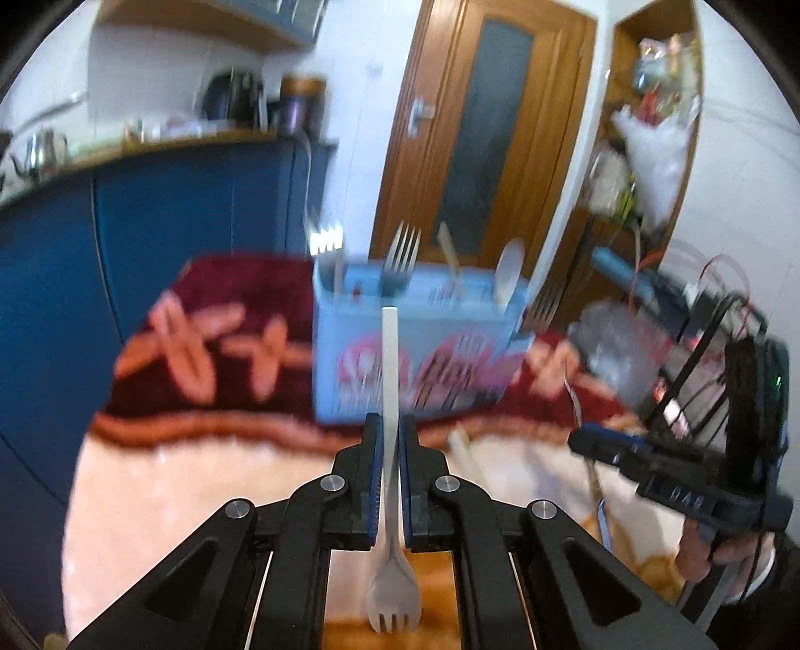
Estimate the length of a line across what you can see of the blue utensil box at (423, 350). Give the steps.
Actual size ≈ 13.1 cm
Edge pixels: (423, 264), (423, 418)
Apparent size = 418 - 264 = 154 px
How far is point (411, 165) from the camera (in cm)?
123.3
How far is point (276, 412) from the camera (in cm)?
23.1
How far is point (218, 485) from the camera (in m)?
0.166
